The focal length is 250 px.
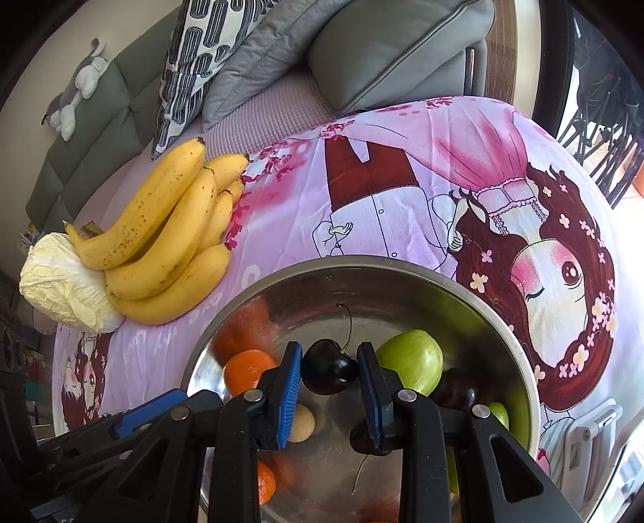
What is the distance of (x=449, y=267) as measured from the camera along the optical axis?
154 mm

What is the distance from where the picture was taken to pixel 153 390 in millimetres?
195

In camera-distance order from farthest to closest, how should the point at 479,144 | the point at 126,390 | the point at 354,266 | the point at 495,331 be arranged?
the point at 126,390 → the point at 479,144 → the point at 354,266 → the point at 495,331

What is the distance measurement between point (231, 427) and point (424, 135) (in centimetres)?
28.2

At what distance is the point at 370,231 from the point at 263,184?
0.141 m

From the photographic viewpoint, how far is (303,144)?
0.264m

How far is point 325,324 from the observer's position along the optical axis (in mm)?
168

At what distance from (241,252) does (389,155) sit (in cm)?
17.1

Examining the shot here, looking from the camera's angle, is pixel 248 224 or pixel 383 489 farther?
pixel 248 224

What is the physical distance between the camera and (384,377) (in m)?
0.091

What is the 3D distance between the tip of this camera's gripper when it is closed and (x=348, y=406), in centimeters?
4.7

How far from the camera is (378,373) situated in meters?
0.094

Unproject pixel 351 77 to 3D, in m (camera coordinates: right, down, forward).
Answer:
(0.032, -0.268, 0.237)

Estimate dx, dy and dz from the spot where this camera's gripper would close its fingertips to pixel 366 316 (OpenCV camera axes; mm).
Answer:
(25, -15, 31)

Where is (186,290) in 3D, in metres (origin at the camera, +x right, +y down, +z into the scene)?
(-0.130, 0.007, 0.205)

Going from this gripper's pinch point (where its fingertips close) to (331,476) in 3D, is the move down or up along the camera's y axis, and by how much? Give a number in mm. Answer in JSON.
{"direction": "down", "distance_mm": 92}

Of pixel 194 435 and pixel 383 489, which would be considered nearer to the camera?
pixel 194 435

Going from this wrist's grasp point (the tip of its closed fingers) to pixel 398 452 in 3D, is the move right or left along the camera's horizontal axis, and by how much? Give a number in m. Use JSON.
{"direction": "right", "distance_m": 0.044}

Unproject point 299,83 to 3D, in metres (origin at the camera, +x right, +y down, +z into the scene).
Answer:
(-0.049, -0.363, 0.336)

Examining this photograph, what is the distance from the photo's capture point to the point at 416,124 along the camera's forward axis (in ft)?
0.726

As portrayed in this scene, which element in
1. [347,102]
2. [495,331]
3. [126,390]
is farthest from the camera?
[347,102]

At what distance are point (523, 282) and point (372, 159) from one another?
0.570ft

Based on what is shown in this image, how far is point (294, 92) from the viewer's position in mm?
325

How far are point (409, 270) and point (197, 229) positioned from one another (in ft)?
0.555

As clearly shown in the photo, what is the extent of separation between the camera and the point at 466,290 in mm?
120

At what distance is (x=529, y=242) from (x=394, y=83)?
10.14 inches

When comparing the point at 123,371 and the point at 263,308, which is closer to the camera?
the point at 263,308
